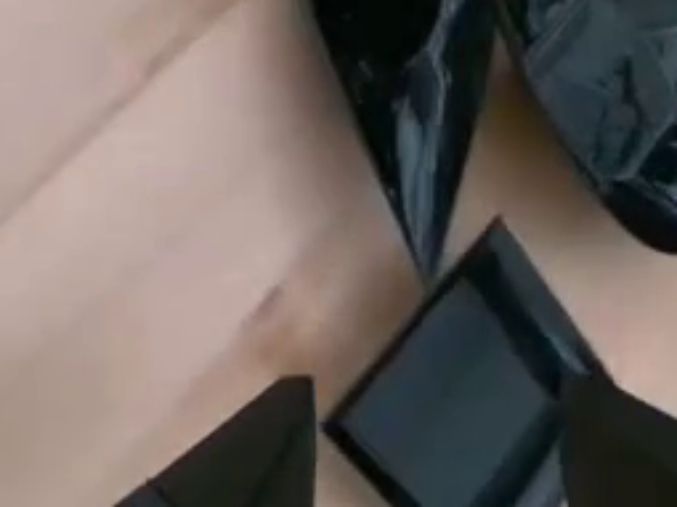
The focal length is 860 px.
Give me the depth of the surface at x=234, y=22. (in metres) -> 0.176
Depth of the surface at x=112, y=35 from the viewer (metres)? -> 0.164
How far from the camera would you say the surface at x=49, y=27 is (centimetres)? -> 15.8
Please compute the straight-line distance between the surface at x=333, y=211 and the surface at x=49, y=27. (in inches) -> 2.6
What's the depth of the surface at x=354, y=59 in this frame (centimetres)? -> 17.0
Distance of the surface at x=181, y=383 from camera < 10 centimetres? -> No
